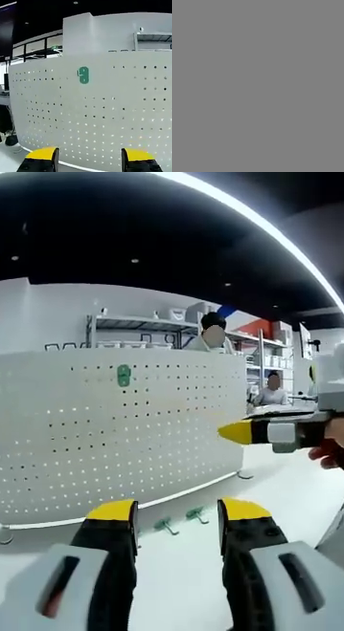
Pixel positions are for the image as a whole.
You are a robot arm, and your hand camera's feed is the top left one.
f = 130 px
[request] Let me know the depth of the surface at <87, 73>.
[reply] 0.32 m
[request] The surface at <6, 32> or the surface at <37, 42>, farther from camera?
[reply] The surface at <37, 42>
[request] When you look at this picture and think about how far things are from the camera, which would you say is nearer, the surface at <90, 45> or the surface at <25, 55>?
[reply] The surface at <90, 45>
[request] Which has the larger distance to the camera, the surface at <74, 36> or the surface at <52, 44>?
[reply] The surface at <52, 44>
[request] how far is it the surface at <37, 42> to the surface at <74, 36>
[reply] 2.01 m
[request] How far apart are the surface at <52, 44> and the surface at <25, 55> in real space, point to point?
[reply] 1.33 m
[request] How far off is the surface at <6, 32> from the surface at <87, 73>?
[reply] 0.54 m
